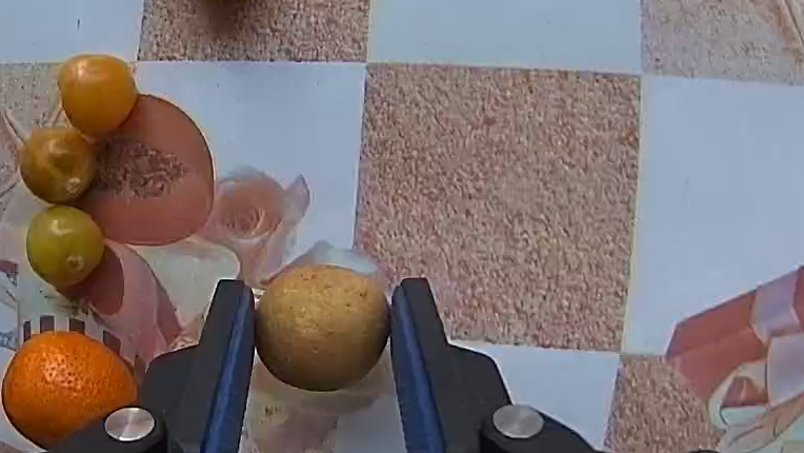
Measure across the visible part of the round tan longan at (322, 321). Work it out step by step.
True size ≈ 2.6 cm
Opposite edges: (322, 266), (322, 390)
Apparent size = 390 − 266 = 124 px
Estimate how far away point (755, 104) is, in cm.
12.7
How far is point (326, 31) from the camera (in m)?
0.16
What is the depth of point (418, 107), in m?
0.15
